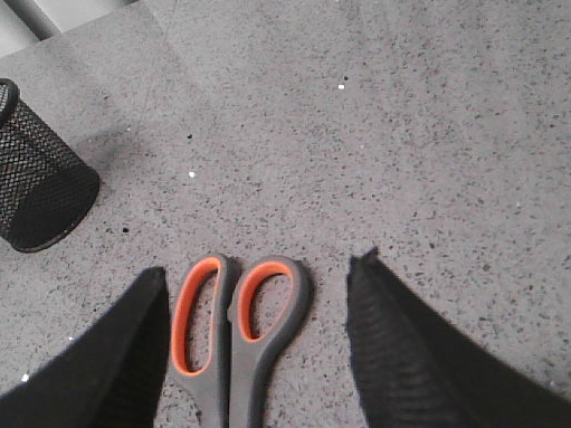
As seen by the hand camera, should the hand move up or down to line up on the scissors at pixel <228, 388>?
Down
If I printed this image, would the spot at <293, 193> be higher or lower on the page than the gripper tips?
Higher
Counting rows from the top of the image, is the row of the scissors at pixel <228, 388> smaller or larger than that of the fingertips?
Larger
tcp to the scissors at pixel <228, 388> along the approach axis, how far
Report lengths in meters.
0.103 m
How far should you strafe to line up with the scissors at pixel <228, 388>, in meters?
0.014 m to the left
